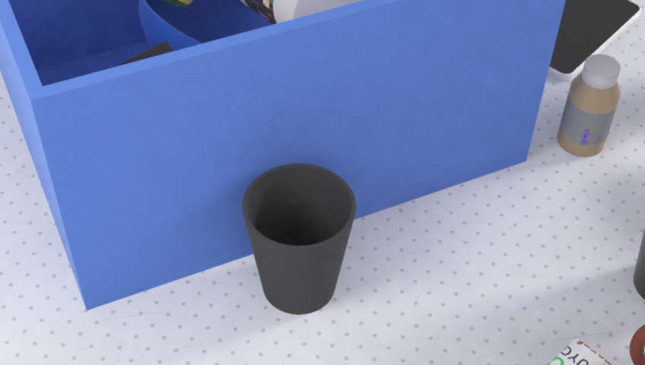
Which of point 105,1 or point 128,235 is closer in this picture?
point 128,235

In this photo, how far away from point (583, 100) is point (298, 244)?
0.274 meters

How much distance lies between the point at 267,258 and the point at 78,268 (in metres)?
0.141

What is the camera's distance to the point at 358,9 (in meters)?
0.674

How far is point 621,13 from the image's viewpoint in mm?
1020

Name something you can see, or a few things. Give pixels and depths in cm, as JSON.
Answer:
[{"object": "phone", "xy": [588, 32], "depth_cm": 99.8}, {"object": "bottle", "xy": [590, 107], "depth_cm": 84.8}]

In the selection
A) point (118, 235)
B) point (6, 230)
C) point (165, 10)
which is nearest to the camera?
point (118, 235)

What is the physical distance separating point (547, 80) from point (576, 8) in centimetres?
11.2

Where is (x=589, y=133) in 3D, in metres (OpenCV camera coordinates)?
(0.234, -0.043, 0.869)

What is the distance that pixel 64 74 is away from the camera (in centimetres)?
94.8

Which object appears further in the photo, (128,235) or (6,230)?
(6,230)

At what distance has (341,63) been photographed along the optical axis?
2.296 feet

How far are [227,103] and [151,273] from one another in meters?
0.168

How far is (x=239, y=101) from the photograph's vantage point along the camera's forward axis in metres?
0.683

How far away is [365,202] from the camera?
0.826 metres

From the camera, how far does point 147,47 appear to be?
3.208ft

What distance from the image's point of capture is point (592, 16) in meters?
1.016

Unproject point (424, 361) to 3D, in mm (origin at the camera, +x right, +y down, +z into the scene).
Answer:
(76, 134, 743)
